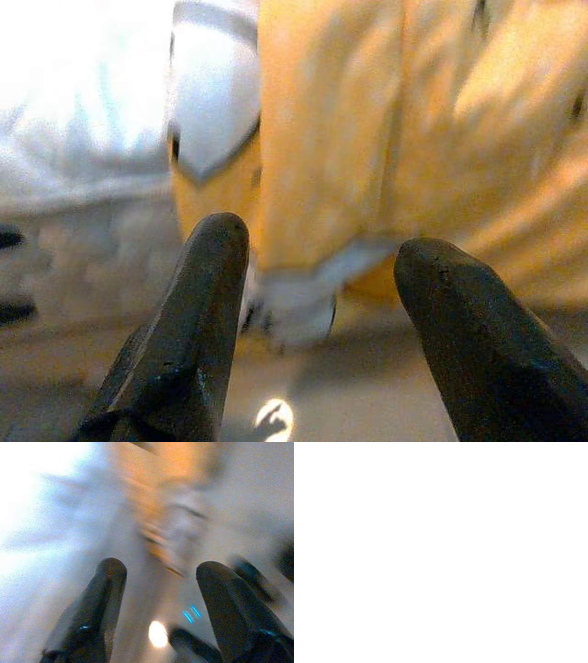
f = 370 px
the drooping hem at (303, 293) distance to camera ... 31.8 cm
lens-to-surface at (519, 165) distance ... 25.5 cm
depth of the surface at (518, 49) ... 22.3 cm
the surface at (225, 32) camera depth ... 24.8 cm
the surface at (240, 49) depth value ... 24.4 cm
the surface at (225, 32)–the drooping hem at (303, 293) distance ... 20.7 cm
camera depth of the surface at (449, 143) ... 25.0 cm
